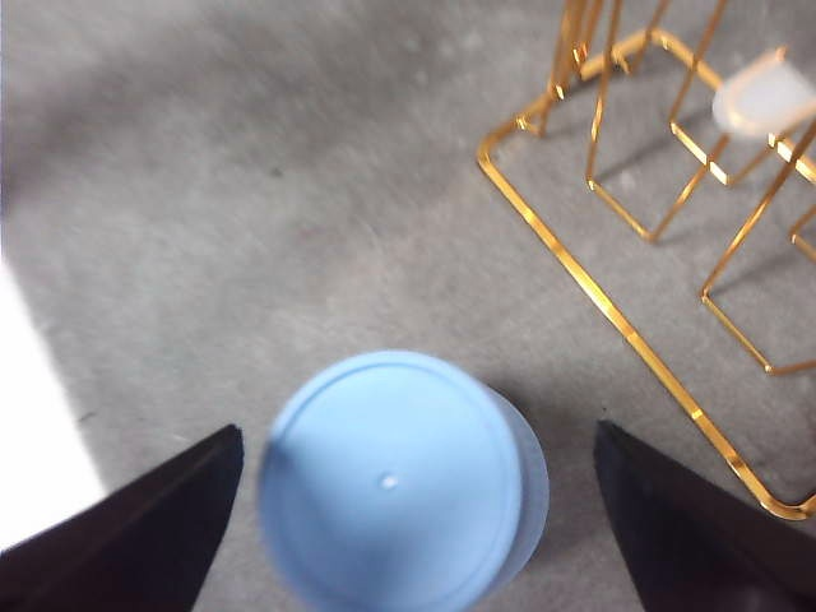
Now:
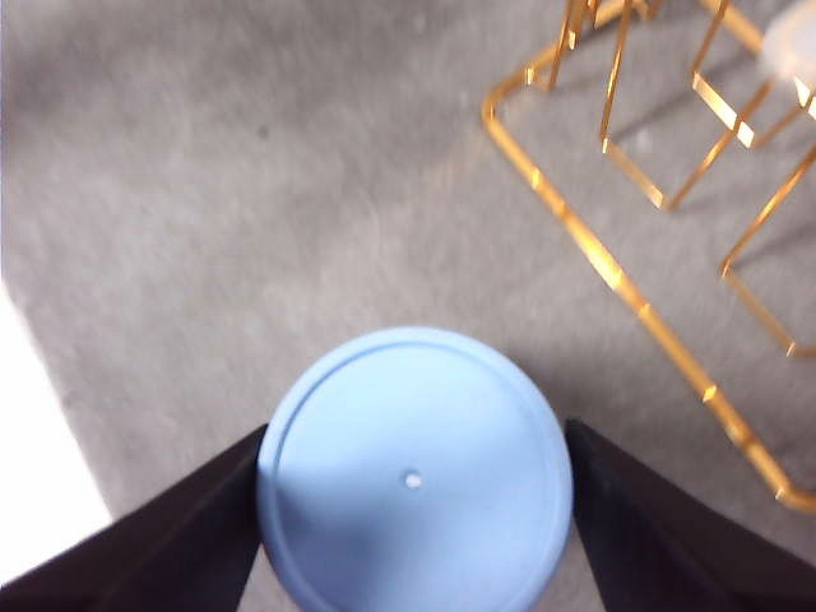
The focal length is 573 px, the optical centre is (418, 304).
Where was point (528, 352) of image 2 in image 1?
[522, 373]
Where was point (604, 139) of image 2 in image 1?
[591, 178]
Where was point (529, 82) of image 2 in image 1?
[521, 128]
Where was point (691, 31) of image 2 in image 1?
[667, 83]
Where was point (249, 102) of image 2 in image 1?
[264, 146]
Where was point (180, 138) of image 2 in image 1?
[199, 177]
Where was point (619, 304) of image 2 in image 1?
[607, 328]
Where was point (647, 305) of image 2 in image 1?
[632, 328]
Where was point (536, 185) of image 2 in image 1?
[527, 220]
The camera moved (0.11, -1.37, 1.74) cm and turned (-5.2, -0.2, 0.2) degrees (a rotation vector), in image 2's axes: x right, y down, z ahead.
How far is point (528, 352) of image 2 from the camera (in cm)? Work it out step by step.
Same point in image 1: (522, 373)
Lens distortion: small
Without the rotation = (522, 373) rotated by (5.2, 0.2, -0.2) degrees = (524, 320)
Shift in y = 320 - 352 = -32 px
Pixels from centre = 320 - 304 = 16 px
Depth = (focal length * move down - pixels from centre * move ahead) / shift = (573 * (-1.37) - 16 * 1.74) / (-32) = (-785.01 - 27.84) / (-32) = -812.85 / (-32) = 25.4 cm
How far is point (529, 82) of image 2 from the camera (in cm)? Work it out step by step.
Same point in image 1: (521, 128)
Lens distortion: small
Without the rotation = (521, 128) rotated by (5.2, 0.2, -0.2) degrees = (526, 69)
Shift in y = 69 - 82 = -13 px
Pixels from centre = 69 - 304 = -235 px
Depth = (focal length * move down - pixels from centre * move ahead) / shift = (573 * (-1.37) - (-235) * 1.74) / (-13) = (-785.01 - (-408.9)) / (-13) = -376.11 / (-13) = 28.9 cm
